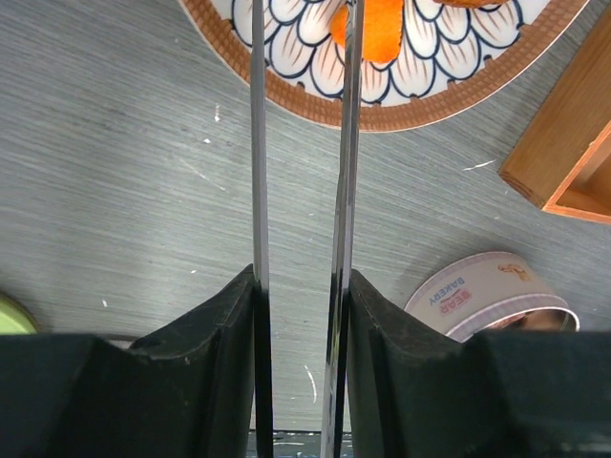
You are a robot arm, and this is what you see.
how much further does the gripper need to advance to be level with the patterned plate at (x=286, y=81)
Measure in inches. No need to be exact. 3
